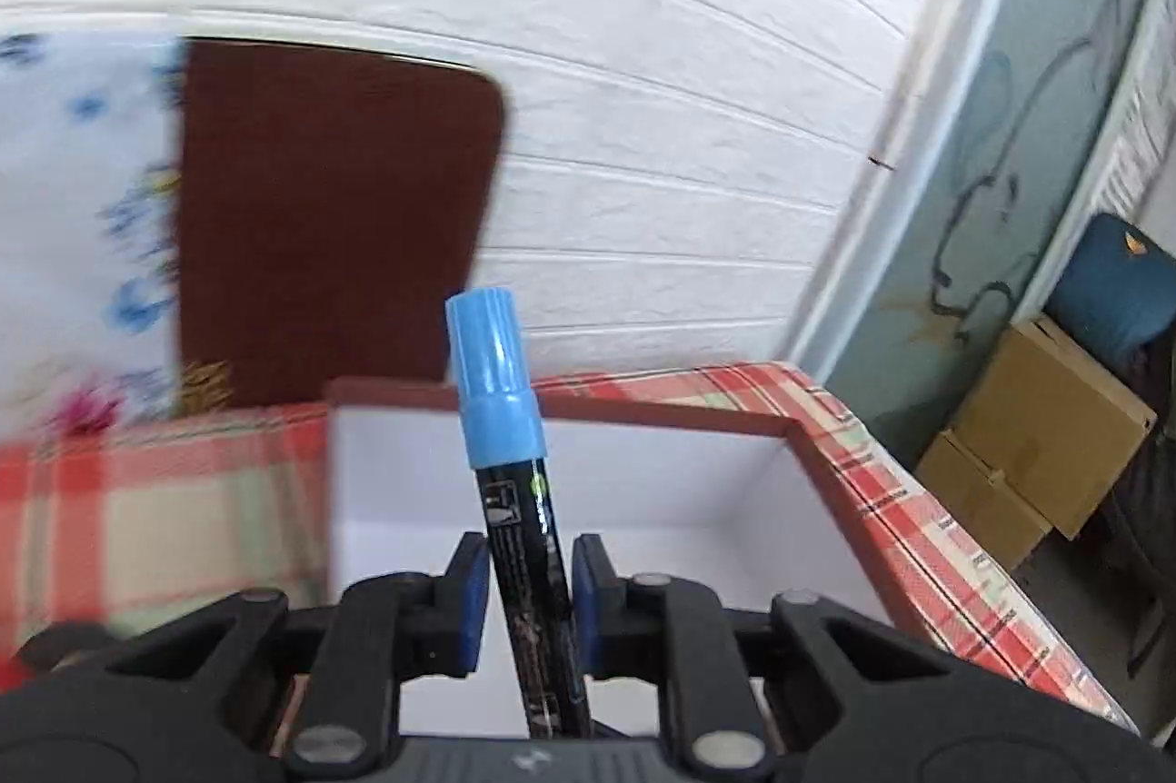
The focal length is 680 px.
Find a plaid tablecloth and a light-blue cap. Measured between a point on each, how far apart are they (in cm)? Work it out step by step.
Plaid tablecloth: at (91, 516), depth: about 30.8 cm
Light-blue cap: at (494, 380), depth: about 12.7 cm
Offset in the image plane: about 23.9 cm
Depth offset = 30.8 - 12.7 = 18.1 cm
Total distance = sqrt(offset in the image plane^2 + depth offset^2) = sqrt(23.9^2 + 18.1^2) = 30.0 cm
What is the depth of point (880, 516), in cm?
51.3
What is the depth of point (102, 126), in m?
0.275
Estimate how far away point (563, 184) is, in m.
0.479
